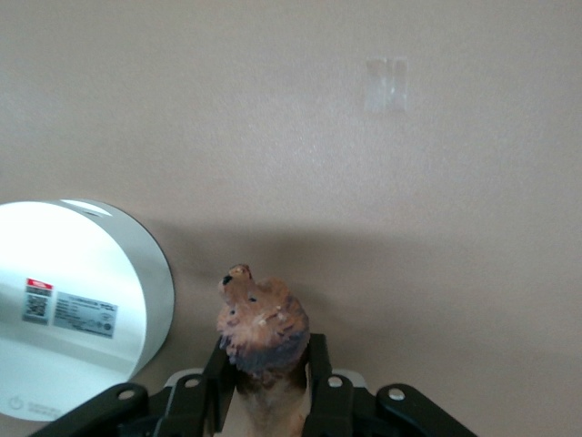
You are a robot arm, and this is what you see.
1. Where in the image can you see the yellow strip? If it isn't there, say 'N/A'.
N/A
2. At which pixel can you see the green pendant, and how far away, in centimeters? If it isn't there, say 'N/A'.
N/A
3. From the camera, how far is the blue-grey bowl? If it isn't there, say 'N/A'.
N/A
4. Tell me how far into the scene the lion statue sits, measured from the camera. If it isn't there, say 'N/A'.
approximately 11.6 cm
